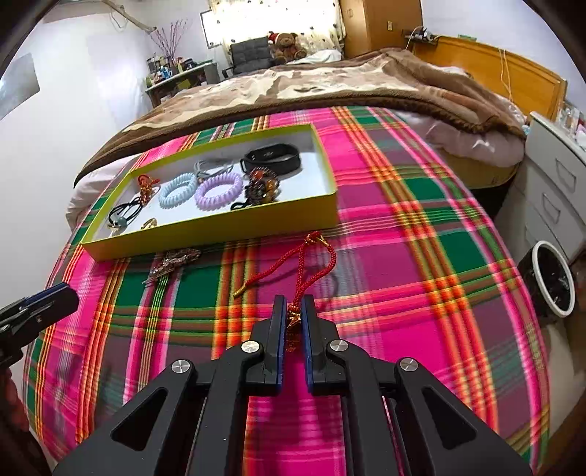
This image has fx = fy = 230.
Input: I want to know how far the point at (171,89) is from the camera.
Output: 180.7 centimeters.
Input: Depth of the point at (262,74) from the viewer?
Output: 122.5 centimeters.
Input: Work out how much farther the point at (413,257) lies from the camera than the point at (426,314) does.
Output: 2.8 centimeters.
